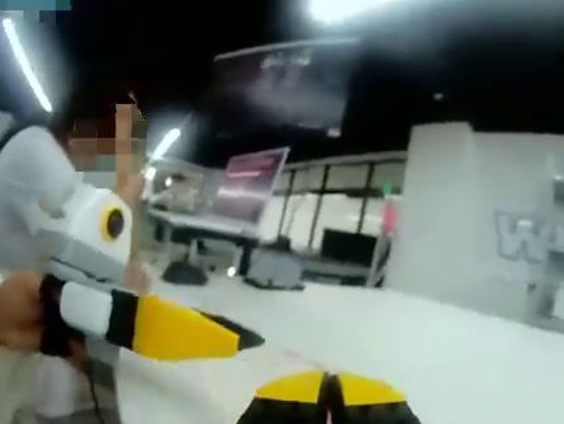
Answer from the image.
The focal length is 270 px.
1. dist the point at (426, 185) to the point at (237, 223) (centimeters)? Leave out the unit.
349.4
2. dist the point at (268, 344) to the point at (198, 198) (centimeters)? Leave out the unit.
494.4
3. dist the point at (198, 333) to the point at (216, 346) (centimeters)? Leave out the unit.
1.2
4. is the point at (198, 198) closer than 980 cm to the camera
Yep
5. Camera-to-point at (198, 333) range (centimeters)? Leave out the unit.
13.7
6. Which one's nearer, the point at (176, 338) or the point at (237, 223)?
point at (176, 338)
